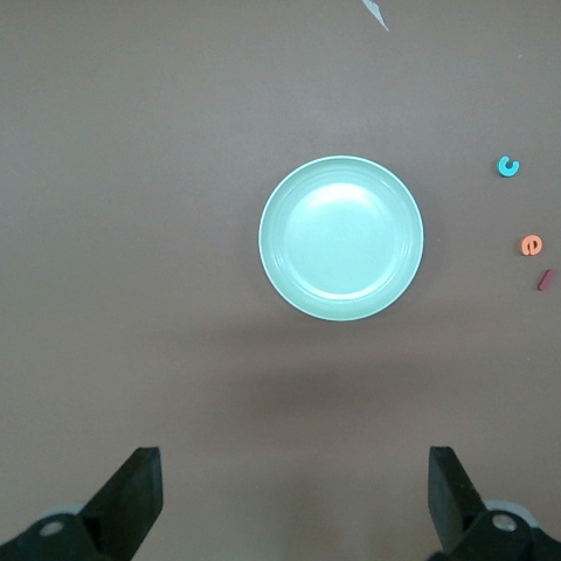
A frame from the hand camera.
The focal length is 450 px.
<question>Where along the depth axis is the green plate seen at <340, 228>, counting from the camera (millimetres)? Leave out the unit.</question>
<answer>556</answer>
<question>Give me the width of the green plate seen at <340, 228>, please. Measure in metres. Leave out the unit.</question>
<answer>0.194</answer>
